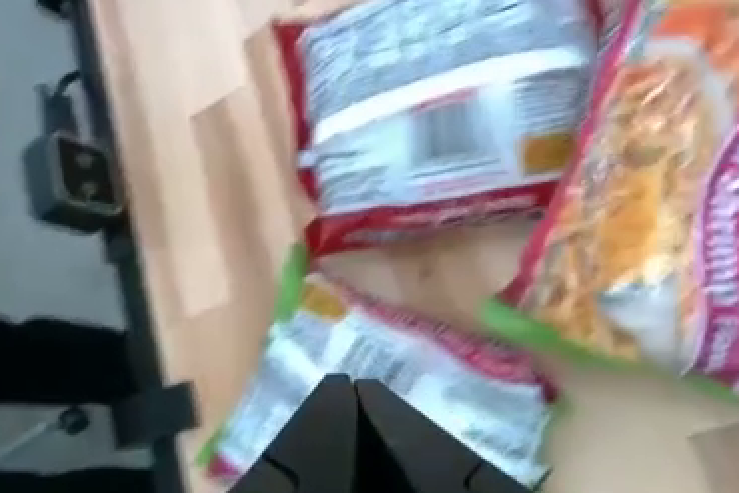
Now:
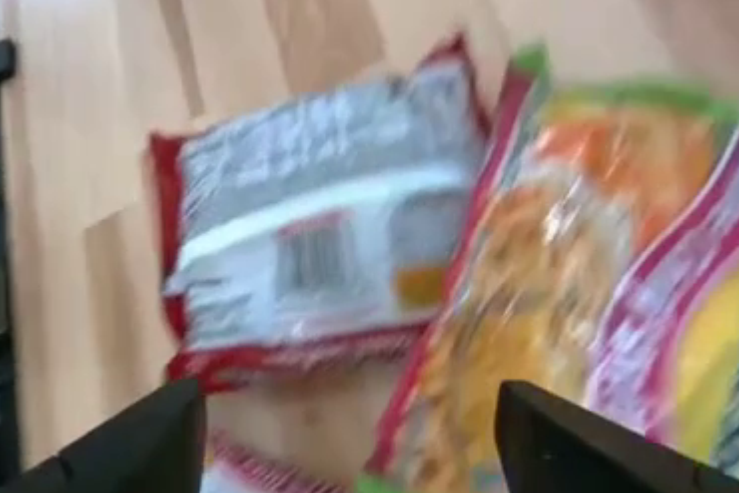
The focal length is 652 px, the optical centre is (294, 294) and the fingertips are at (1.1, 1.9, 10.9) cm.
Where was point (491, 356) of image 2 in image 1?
[614, 203]
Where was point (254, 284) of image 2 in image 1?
[390, 154]
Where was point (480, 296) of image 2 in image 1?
[607, 155]
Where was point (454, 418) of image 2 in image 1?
[586, 252]
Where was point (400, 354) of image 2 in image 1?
[520, 210]
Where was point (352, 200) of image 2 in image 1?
[482, 78]
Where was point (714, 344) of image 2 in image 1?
out of view
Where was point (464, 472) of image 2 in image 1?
[590, 296]
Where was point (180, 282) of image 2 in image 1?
[312, 155]
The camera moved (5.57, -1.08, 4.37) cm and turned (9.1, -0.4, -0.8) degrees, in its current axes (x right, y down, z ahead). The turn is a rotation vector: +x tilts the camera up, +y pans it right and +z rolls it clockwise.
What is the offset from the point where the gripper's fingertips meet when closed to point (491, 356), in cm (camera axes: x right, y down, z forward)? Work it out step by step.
In image 1: (614, 203)
Lens distortion: small
With the camera's turn undone = (614, 203) rotated by (-9.1, 0.4, 0.8) degrees = (617, 311)
Disparity in x = 617 - 491 = 126 px
Pixels from centre = 617 - 294 = 323 px
Depth = (focal length * move right - pixels from centre * move ahead) / disparity = (652 * 5.57 - 323 * 4.37) / 126 = (3631.64 - 1411.51) / 126 = 2220.13 / 126 = 17.6 cm
Right of the camera = (x - centre x) * depth / focal length = (491 - 294) * 17.6 / 652 = 5.3 cm
Down from the camera = (y - centre y) * depth / focal length = (356 - 294) * 17.6 / 652 = 1.7 cm
From the fingertips = (right, down, depth) - fingertips = (5.3, 1.7, 17.6) - (1.1, 1.9, 10.9) = (4.2, -0.2, 6.7) cm
Would closing now pinch that exact spot? no
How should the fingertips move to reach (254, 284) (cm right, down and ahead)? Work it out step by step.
In image 1: (390, 154)
Lens distortion: small
With the camera's turn undone = (390, 154) rotated by (-9.1, 0.4, 0.8) degrees = (394, 261)
Disparity in x = 394 - 254 = 140 px
Pixels from centre = 394 - 294 = 100 px
Depth = (focal length * move right - pixels from centre * move ahead) / disparity = (652 * 5.57 - 100 * 4.37) / 140 = (3631.64 - 437) / 140 = 3194.64 / 140 = 22.8 cm
Right of the camera = (x - centre x) * depth / focal length = (254 - 294) * 22.8 / 652 = -1.4 cm
Down from the camera = (y - centre y) * depth / focal length = (284 - 294) * 22.8 / 652 = -0.3 cm
From the fingertips = (right, down, depth) - fingertips = (-1.4, -0.3, 22.8) - (1.1, 1.9, 10.9) = (-2.5, -2.2, 11.9) cm
Would closing now pinch that exact spot? no
